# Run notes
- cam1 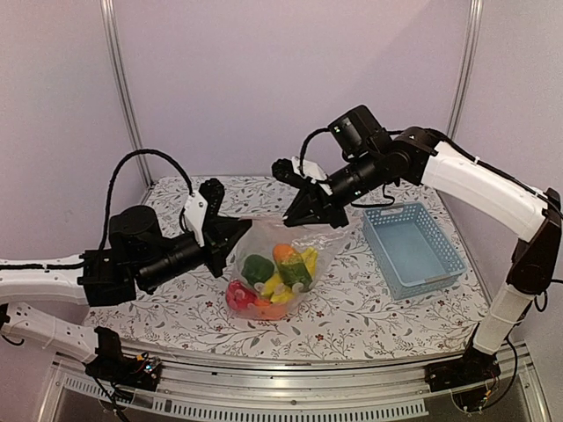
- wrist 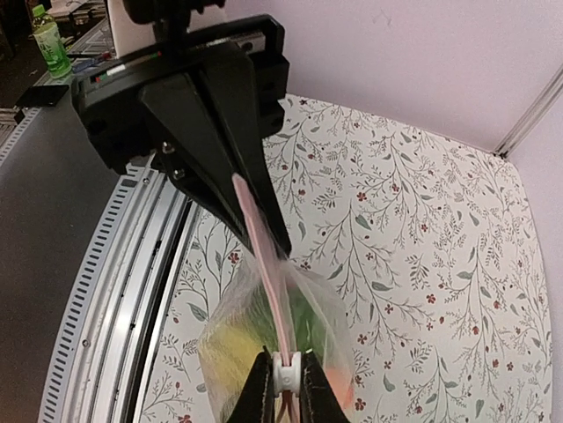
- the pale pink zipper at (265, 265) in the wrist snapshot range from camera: 0.09 m
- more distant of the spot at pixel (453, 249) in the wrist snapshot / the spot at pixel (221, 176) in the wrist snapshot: the spot at pixel (453, 249) in the wrist snapshot
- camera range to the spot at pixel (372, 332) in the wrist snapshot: 0.39 m
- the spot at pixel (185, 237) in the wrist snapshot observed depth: 0.43 m
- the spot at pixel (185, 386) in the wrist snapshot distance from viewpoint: 0.32 m
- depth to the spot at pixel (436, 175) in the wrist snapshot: 0.56 m
